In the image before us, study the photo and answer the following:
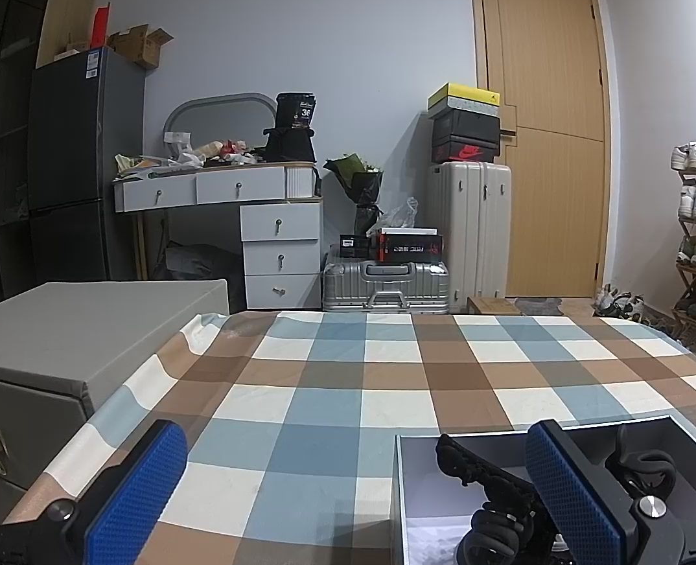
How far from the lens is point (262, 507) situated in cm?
21.6

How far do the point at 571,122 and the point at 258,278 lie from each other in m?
1.989

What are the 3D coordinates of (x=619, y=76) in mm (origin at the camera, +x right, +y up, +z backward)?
(1705, 1357, -1859)

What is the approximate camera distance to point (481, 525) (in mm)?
149

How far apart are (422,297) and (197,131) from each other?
4.826ft

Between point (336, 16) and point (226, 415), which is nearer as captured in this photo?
point (226, 415)

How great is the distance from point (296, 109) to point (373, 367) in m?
1.457

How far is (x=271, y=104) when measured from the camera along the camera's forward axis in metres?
1.894

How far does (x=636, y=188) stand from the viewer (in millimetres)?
1866

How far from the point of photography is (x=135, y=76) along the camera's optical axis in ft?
5.768

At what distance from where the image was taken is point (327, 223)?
204.8 centimetres

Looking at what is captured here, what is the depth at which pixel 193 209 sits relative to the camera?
6.657 ft

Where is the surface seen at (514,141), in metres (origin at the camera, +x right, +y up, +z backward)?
(0.935, 0.816, -2.034)

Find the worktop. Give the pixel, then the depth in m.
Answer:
[355,388], 0.371 m

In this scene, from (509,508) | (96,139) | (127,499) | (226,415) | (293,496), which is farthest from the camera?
(96,139)

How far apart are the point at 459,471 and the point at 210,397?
0.257 metres

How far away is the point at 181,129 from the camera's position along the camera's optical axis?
1929mm

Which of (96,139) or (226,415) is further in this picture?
(96,139)
